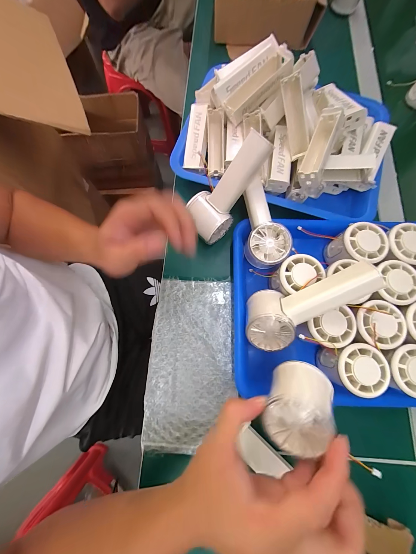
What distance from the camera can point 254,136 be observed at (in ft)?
0.800

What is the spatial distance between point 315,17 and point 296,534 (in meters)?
0.733

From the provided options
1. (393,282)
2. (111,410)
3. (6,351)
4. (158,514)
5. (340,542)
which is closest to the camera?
(340,542)

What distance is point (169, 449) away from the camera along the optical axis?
27.1 cm

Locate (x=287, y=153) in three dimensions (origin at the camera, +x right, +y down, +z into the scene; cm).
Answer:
(12.1, -18.9, 32.5)

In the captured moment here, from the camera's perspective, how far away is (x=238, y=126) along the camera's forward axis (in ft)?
1.090

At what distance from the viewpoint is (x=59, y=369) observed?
280 millimetres

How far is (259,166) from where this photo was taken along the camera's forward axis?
26.4cm

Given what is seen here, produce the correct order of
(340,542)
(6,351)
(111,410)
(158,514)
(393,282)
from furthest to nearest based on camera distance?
(111,410) → (393,282) → (6,351) → (158,514) → (340,542)

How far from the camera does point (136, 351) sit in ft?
1.519

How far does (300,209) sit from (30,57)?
2.181ft

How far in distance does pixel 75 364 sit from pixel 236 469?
25.4 centimetres

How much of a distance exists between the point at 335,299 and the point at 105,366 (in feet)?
1.282

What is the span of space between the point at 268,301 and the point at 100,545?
0.294 metres

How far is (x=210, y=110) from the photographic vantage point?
0.334 metres

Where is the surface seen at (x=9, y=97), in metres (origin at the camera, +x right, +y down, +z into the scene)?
(-0.510, -0.461, 0.546)

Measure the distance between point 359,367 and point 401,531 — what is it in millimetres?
191

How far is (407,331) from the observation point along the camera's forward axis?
25.5 centimetres

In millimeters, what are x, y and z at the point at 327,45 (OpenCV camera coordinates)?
(290, -563, 518)

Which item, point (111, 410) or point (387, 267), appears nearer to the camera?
point (387, 267)

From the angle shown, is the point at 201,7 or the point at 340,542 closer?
the point at 340,542

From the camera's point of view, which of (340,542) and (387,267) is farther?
(387,267)

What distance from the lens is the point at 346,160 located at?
30.6 cm
